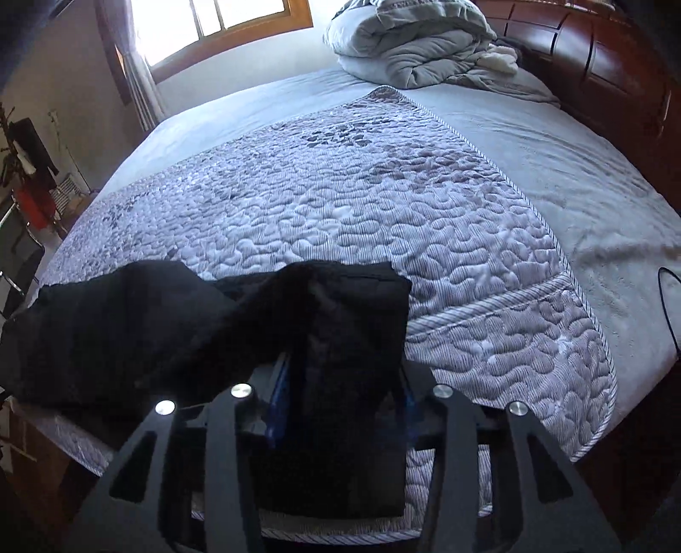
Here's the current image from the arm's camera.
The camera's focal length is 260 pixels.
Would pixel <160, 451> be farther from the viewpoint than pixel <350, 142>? No
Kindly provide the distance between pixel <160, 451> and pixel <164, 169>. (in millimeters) 865 millimeters
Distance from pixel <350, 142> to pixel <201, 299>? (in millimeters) 373 millimeters
